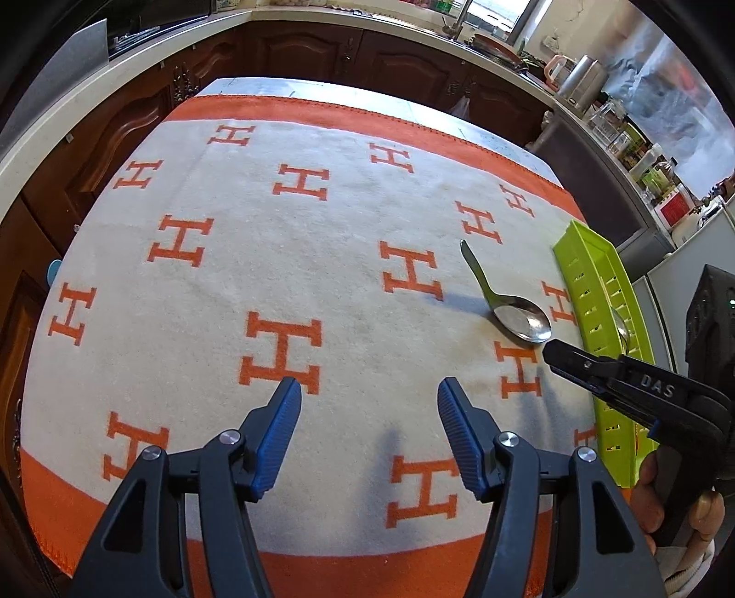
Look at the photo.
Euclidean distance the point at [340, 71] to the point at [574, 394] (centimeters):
99.0
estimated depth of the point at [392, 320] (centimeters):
18.5
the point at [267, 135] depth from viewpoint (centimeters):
24.3
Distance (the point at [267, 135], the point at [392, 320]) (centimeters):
23.4
